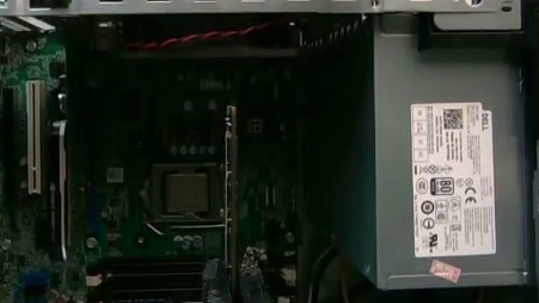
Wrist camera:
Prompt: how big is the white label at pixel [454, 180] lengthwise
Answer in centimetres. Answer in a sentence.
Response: The overall length of the white label at pixel [454, 180] works out to 7.7 centimetres.

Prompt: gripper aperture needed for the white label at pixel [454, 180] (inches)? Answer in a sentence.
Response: The width across the white label at pixel [454, 180] works out to 1.6 inches.

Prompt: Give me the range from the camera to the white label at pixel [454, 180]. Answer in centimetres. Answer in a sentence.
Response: The camera is separated from the white label at pixel [454, 180] by 23.9 centimetres.

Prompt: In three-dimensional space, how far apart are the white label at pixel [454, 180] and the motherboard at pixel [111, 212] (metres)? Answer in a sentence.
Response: Measured point to point, the white label at pixel [454, 180] and the motherboard at pixel [111, 212] are 0.245 metres apart.

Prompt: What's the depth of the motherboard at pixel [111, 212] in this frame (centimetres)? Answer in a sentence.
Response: The z-distance from the camera to the motherboard at pixel [111, 212] is 37.2 centimetres.

